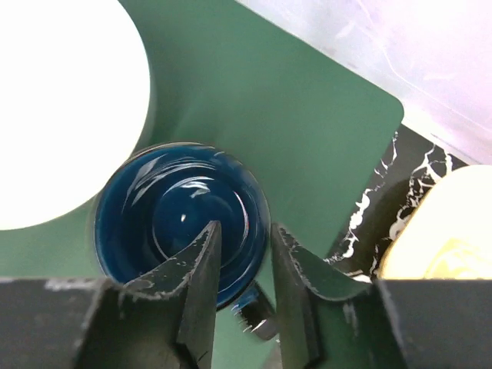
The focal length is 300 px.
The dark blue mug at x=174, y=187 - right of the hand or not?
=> no
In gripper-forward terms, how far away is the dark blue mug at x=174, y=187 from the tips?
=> 2.0cm
